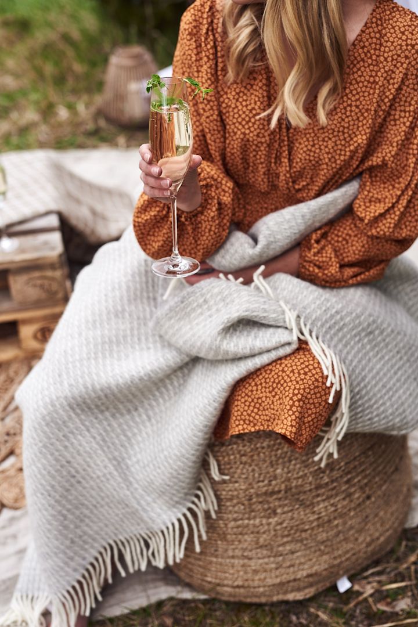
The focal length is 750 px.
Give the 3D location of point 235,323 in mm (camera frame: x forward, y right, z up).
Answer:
(1521, 53, -19)

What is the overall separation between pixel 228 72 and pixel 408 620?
4.22 ft

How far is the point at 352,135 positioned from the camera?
5.10 feet

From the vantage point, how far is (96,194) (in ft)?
9.63

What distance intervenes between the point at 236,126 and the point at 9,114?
3.19 metres

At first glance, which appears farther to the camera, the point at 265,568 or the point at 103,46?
the point at 103,46

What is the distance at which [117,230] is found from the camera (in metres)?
2.80

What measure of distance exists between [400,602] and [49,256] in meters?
1.37

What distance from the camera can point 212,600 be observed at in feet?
5.93

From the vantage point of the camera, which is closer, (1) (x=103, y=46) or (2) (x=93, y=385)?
(2) (x=93, y=385)

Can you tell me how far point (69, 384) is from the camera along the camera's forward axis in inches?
61.6

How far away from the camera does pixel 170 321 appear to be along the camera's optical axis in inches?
62.1

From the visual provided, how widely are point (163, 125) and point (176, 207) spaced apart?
385 millimetres

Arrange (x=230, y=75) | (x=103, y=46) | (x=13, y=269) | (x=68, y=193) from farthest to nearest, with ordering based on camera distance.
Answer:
(x=103, y=46)
(x=68, y=193)
(x=13, y=269)
(x=230, y=75)

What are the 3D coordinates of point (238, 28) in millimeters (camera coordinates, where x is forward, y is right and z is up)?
(1524, 59, 577)

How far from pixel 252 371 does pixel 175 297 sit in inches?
9.5

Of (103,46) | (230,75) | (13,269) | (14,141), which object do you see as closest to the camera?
(230,75)

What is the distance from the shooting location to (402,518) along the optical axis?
6.20 ft

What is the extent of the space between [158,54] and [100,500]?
12.1ft

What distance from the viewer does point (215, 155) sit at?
1.63 m

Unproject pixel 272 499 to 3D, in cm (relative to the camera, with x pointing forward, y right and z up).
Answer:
(164, 14, -41)

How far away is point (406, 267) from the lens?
1836mm

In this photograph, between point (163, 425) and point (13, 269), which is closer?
point (163, 425)
